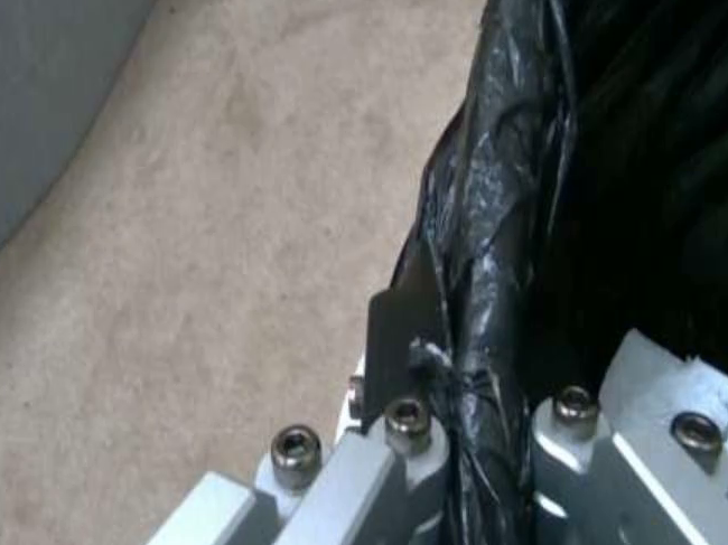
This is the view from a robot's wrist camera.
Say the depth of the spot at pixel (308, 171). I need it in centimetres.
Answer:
57.8
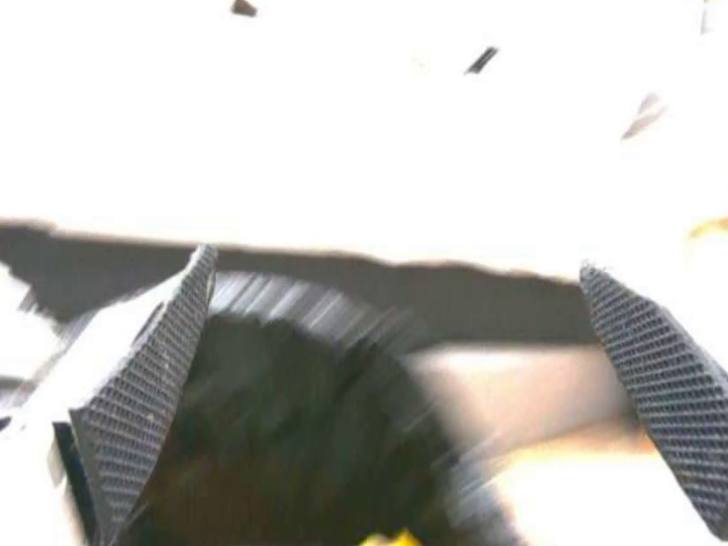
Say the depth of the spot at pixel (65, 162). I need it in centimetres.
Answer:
49.9
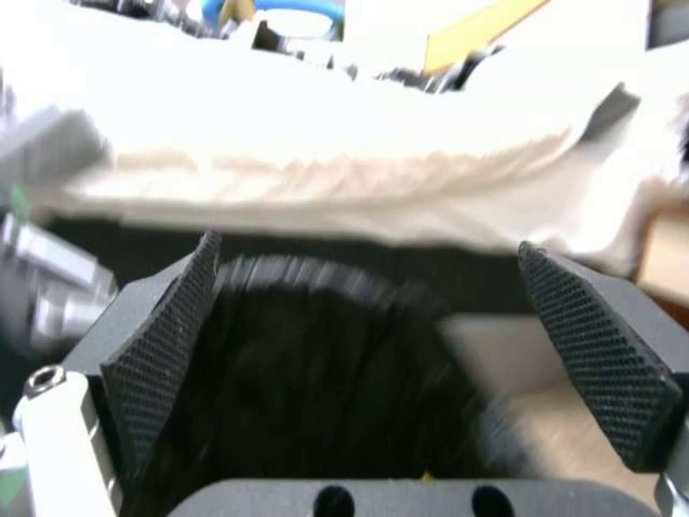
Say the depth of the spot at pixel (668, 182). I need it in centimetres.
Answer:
83.3
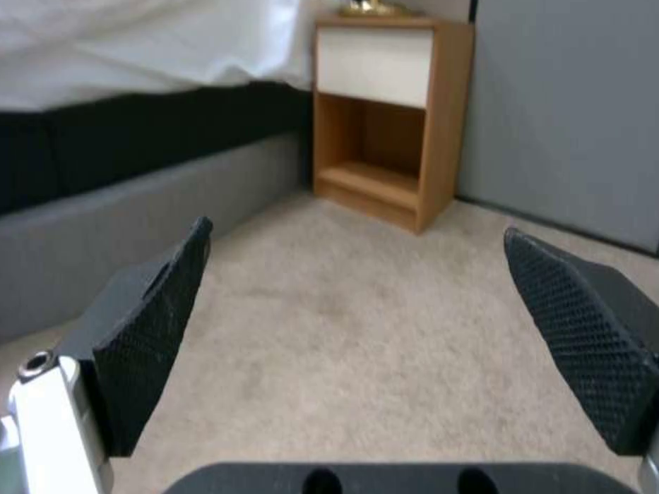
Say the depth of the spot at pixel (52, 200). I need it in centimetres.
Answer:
61.1
